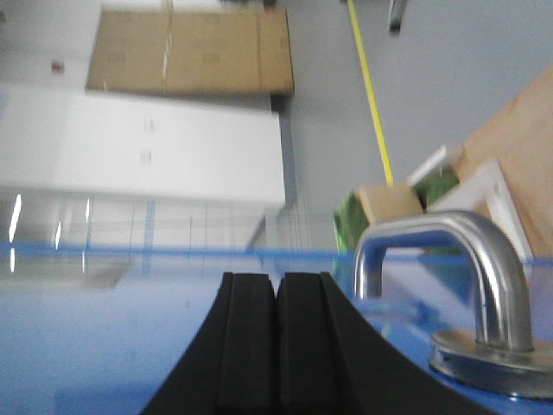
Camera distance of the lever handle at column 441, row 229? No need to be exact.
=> 8 inches
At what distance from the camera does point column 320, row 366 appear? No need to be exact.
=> 3 inches
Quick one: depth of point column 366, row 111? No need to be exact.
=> 100 inches
